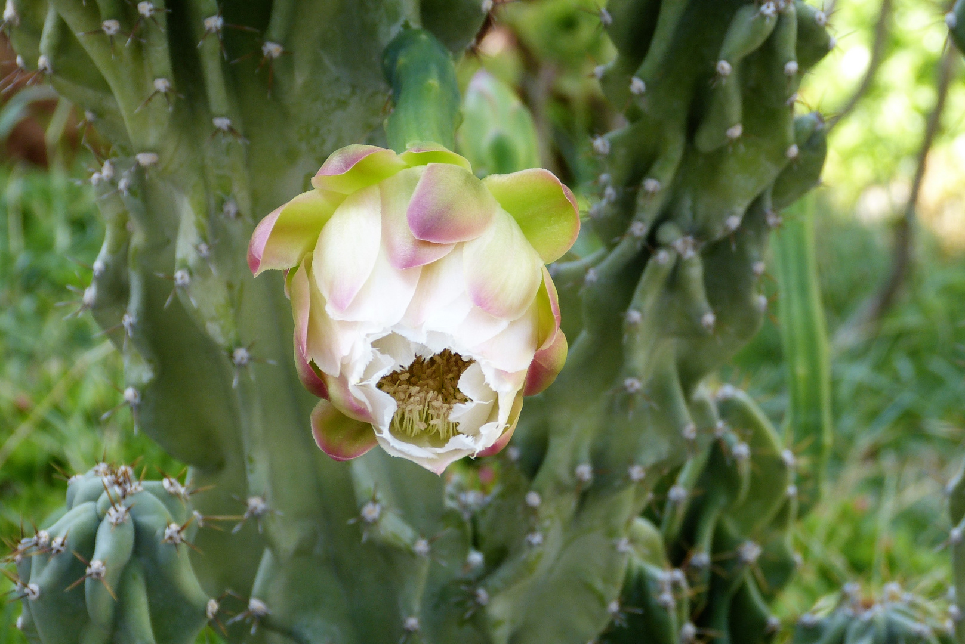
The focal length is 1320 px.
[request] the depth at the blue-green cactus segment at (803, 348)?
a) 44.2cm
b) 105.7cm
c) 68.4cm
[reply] c
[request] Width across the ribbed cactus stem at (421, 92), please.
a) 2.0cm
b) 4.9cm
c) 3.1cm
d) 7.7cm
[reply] a
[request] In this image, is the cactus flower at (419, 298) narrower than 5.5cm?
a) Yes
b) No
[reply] b
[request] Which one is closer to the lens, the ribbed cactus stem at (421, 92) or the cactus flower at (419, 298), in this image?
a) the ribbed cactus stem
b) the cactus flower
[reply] b
